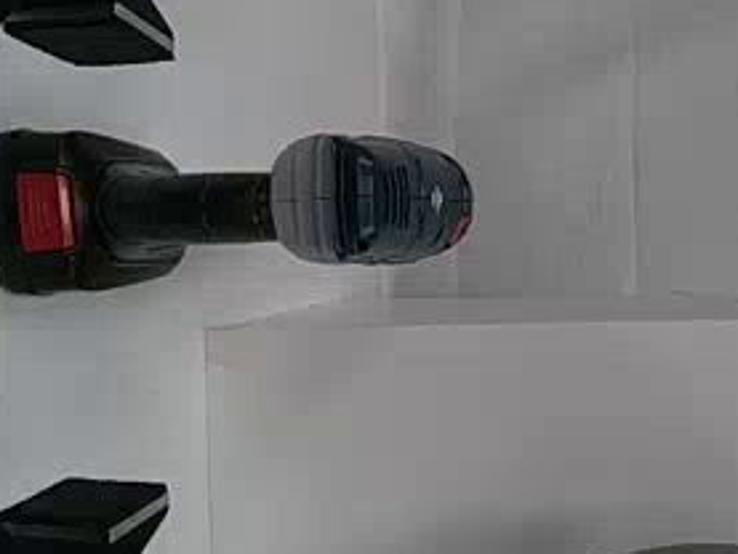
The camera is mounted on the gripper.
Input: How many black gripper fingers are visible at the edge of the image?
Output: Two black gripper fingers are visible.
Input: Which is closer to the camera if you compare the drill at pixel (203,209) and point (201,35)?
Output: drill at pixel (203,209)
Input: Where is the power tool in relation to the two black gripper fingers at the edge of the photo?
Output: The power tool is between the two black gripper fingers.
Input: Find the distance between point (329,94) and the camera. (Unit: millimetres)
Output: 668
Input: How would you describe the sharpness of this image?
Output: Soft and slightly blurry.
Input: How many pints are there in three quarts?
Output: Six pints.
